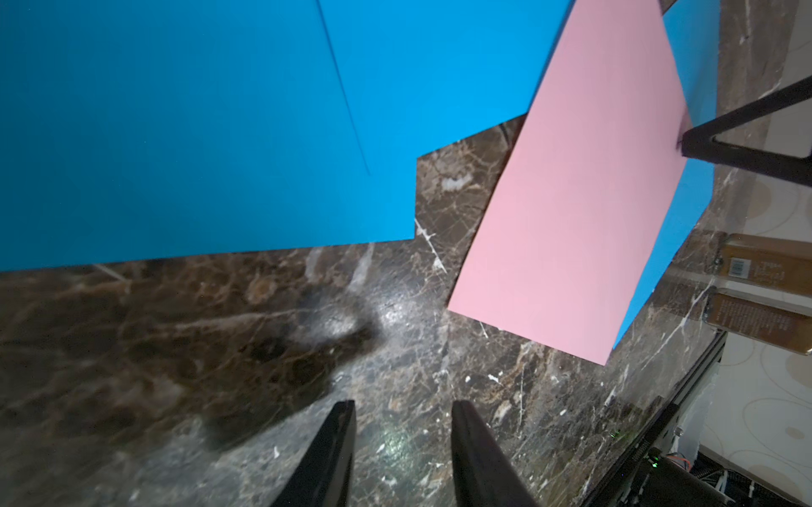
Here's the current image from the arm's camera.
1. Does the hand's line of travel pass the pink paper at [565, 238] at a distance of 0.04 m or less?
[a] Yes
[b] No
[b] No
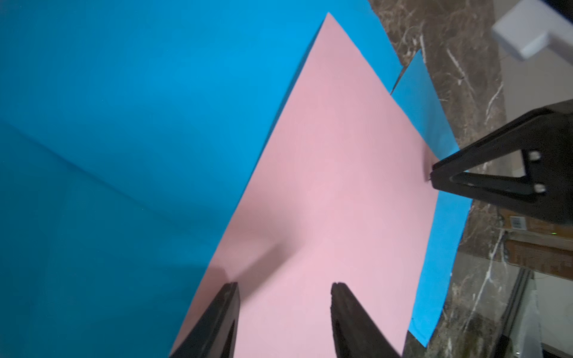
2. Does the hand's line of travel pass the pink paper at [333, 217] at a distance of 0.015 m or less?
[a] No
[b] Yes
[a] No
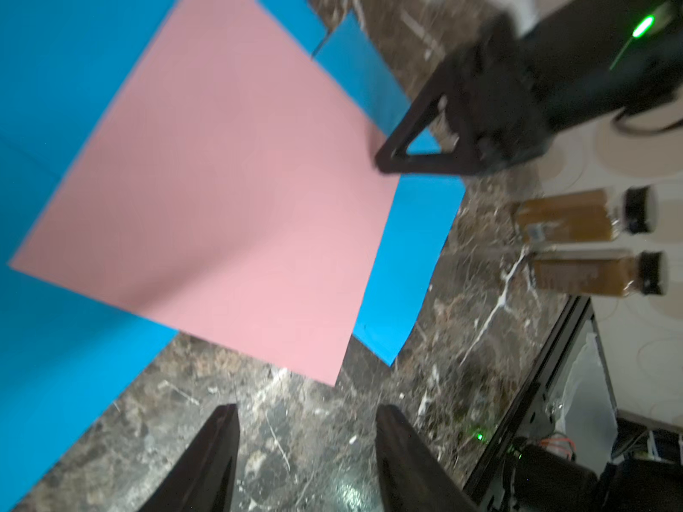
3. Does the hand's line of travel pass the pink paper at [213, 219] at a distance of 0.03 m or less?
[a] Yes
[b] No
[b] No
